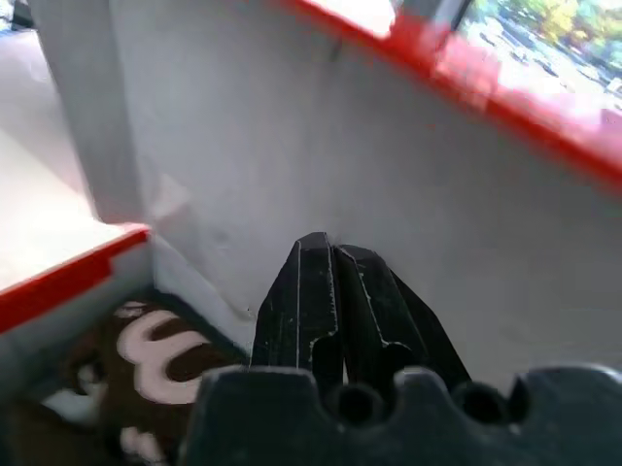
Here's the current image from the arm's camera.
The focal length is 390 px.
Operator: Camera-to-point column 79, row 366 range? Give it in inches. Answer in JSON.
Robot: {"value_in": 7.3}
Operator: What is the direct line distance between point column 394, row 336 and point column 320, row 302? Give it in inches. Answer in JSON.
Robot: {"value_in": 0.6}
Operator: I need the actual distance from point column 79, row 366 to point column 327, row 349, not the on-screen one. Give it in inches. Answer in JSON.
Robot: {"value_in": 6.9}
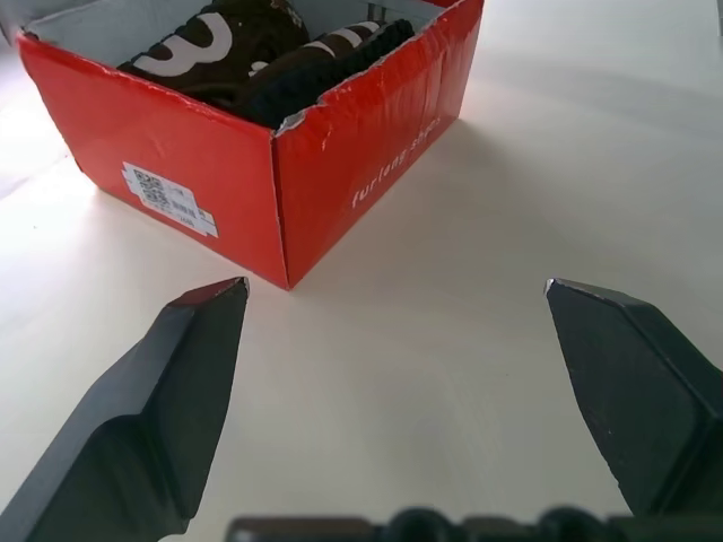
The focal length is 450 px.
Operator: Camera-to-point column 22, row 211 range? Give it in inches. Answer in JSON.
Robot: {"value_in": 7.3}
Operator: What is the direct line distance between point column 516, row 155 and point column 463, row 482? Give it in inches. Answer in JSON.
Robot: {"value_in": 6.9}
Operator: I need the actual distance from point column 71, row 274 to point column 368, row 233, not the on-screen one. Give it in inches. Answer in JSON.
Robot: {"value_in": 4.6}
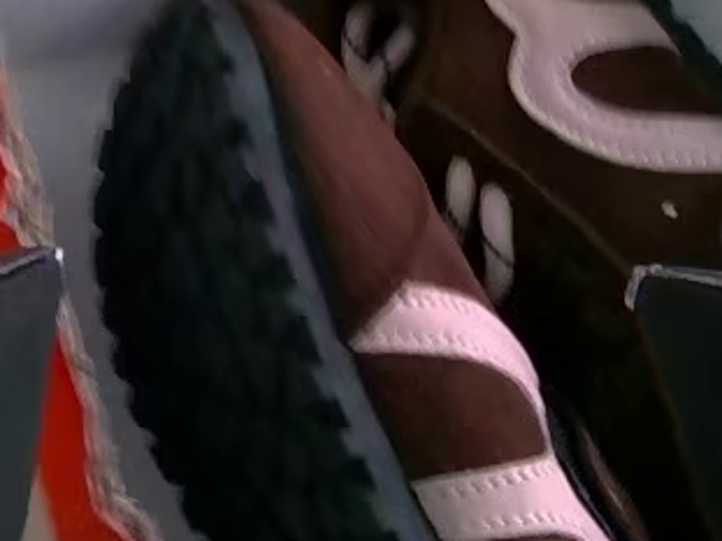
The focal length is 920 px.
Operator: Camera-to-point column 421, row 470 range? Give it in inches. Answer in JSON.
Robot: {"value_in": 5.1}
Operator: What is the direct line distance between point column 3, row 465 and point column 674, row 314? Give it in inches. Answer in JSON.
Robot: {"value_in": 2.6}
Operator: I need the actual distance from point column 421, row 470 to point column 572, row 172, not the on-screen one. Give it in inches. Answer in JSON.
Robot: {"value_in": 2.6}
